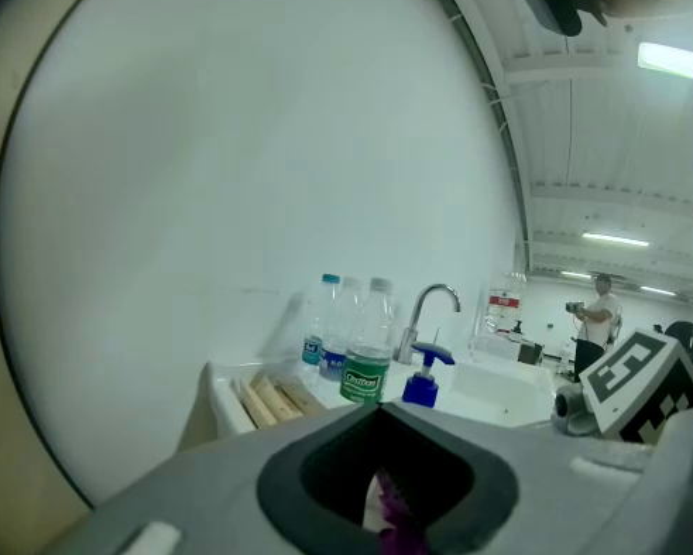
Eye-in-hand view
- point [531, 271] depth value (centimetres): 384.1
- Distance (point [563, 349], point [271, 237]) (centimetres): 584.7
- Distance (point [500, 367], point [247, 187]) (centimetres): 97.4
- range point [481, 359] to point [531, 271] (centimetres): 480.2
